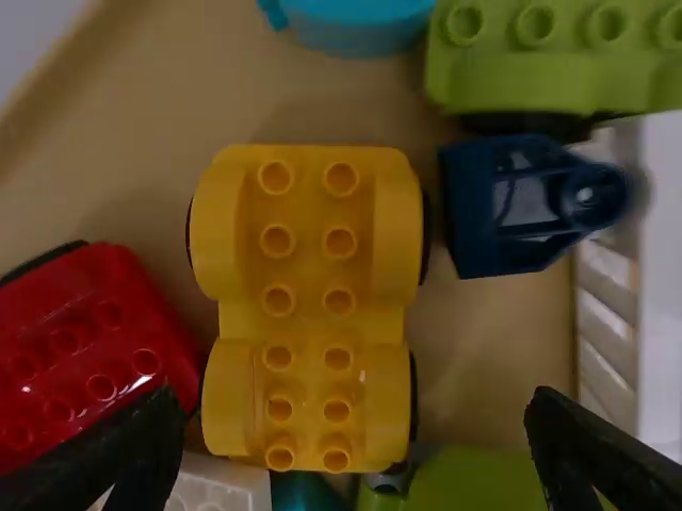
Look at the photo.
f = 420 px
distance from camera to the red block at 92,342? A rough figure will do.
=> 12 cm
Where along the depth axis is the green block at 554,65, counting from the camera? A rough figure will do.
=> 10 cm
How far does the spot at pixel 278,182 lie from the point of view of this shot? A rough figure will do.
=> 10 cm
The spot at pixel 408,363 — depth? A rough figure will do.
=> 11 cm
